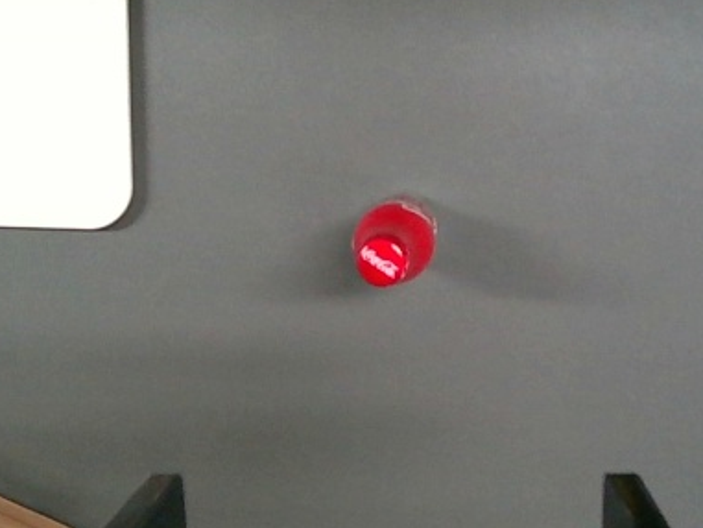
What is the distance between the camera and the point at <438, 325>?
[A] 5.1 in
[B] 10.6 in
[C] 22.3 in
C
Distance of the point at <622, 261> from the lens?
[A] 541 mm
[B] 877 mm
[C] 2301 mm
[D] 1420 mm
A
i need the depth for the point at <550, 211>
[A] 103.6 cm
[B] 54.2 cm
B
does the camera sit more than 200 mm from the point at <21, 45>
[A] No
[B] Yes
B
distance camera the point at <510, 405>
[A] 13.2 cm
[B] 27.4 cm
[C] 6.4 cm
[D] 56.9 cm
D
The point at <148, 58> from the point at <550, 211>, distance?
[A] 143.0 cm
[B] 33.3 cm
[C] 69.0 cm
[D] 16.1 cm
B
